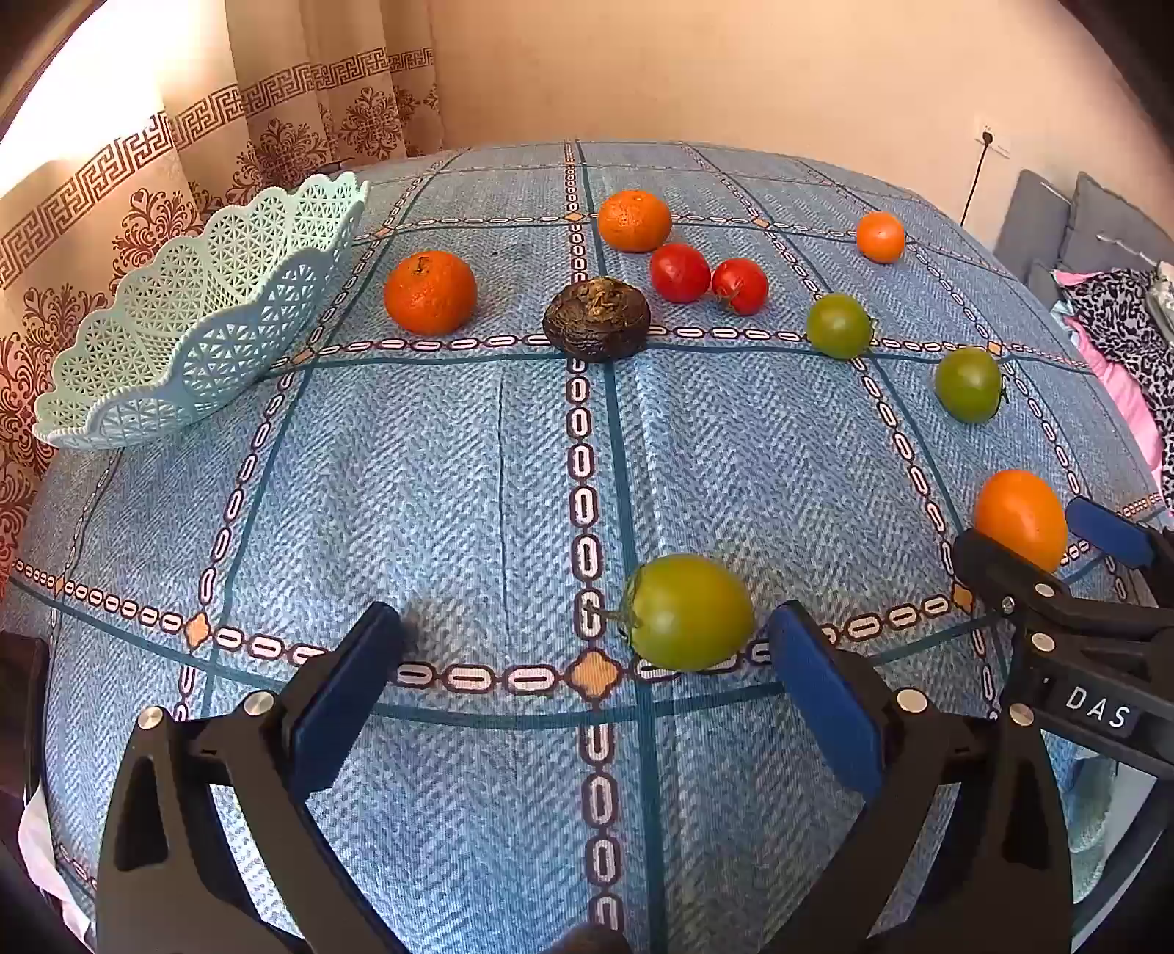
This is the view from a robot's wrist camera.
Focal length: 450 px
In this image, the depth of the dark shrivelled fruit is roughly 6 in.
Measured in 3D, the distance from the large mandarin at (431, 290) to the blue patterned tablecloth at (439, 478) is 3 in.
